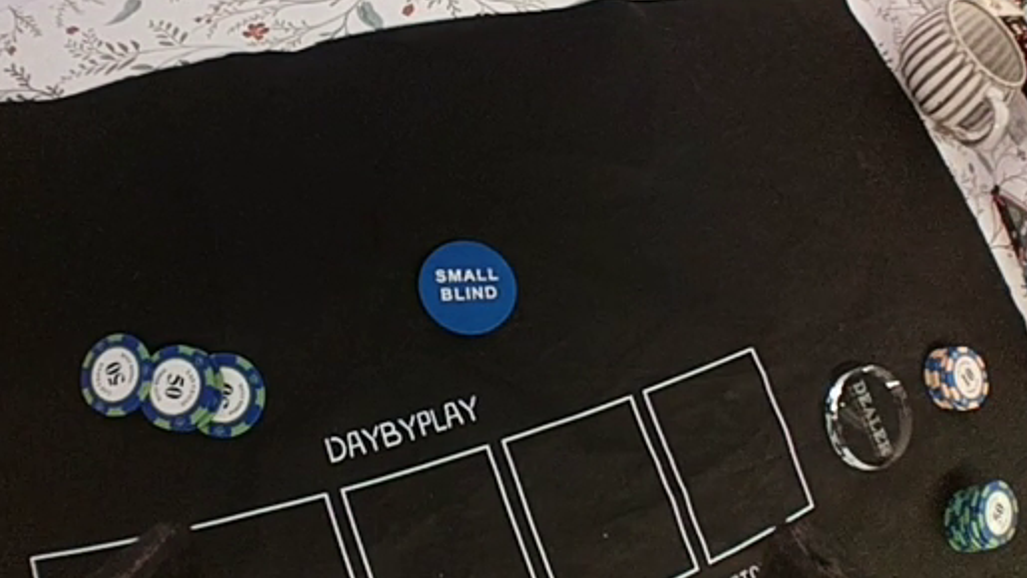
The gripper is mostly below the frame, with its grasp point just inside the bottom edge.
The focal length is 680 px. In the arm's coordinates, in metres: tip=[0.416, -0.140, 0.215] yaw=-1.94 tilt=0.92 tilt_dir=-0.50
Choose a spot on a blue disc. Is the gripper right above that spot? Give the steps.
Blue disc: at (467, 276)
Where the gripper would land: (405, 550)
Gap right in the image ≈ 0.026 m
Gap up in the image ≈ 0.132 m
Image right, in the arm's axes = (cos(yaw), sin(yaw)) = (cos(-1.94), sin(-1.94)) = (-0.361, -0.933)
Image up, in the arm's axes = (-sin(yaw), cos(yaw)) = (0.933, -0.361)
Move = gap right * image right + gap up * image up = 0.026 * (-0.361, -0.933) + 0.132 * (0.933, -0.361) = (0.114, -0.072) m
Target = tip + move = (0.416, -0.140) + (0.114, -0.072) = (0.530, -0.212) m
Distance to move = sqrt(0.114^2 + (-0.072)^2) = 0.135 m
Lined up (within 0.02 m)? 0.135 >= 0.02, so no
